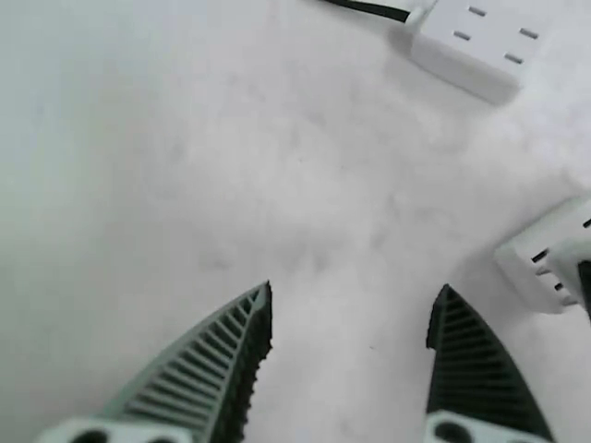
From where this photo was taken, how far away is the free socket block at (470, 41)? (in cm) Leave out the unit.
15.4

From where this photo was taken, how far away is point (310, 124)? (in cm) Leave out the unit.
16.8

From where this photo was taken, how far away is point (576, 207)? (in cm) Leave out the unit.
15.0

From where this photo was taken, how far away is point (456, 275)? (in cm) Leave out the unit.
15.7

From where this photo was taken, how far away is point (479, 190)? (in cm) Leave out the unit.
15.8

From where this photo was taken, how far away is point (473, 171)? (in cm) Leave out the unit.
15.9

